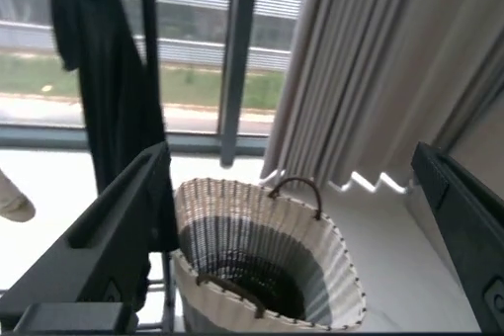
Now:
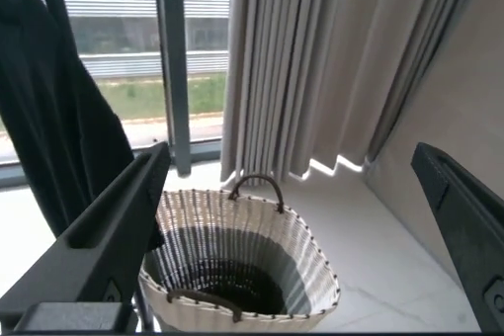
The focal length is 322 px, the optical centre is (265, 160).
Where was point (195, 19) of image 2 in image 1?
[263, 16]
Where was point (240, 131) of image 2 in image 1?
[288, 132]
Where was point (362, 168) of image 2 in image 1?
[405, 190]
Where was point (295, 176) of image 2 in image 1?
[335, 186]
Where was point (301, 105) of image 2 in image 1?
[354, 116]
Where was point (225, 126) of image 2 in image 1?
[275, 124]
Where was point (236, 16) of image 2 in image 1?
[305, 19]
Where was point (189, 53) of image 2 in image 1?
[252, 49]
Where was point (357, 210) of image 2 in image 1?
[393, 231]
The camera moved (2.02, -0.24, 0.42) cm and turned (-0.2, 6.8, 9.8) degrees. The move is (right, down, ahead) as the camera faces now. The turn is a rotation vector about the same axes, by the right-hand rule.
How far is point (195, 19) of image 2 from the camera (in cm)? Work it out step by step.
Match in image 1: (263, 16)
Lens distortion: small
Corrected for the turn = (263, 16) rotated by (0.2, -6.8, -9.8) degrees = (200, 19)
Shift in x = 200 - 195 = 5 px, too small to triangulate
Estimated depth ~ 116.3 cm
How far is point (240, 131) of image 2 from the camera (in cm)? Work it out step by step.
Match in image 1: (288, 132)
Lens distortion: small
Corrected for the turn = (288, 132) rotated by (0.2, -6.8, -9.8) degrees = (245, 131)
Shift in x = 245 - 240 = 5 px, too small to triangulate
Estimated depth ~ 131.4 cm
